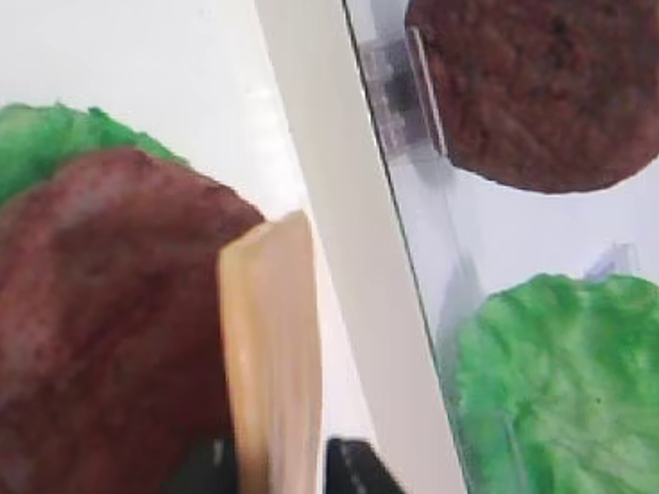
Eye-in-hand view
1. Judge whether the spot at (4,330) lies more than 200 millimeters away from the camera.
No
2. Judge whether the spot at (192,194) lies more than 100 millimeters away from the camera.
Yes
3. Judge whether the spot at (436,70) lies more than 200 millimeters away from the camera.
Yes
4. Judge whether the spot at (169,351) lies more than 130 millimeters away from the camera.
Yes
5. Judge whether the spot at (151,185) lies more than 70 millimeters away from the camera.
Yes
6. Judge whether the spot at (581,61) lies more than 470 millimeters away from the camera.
No
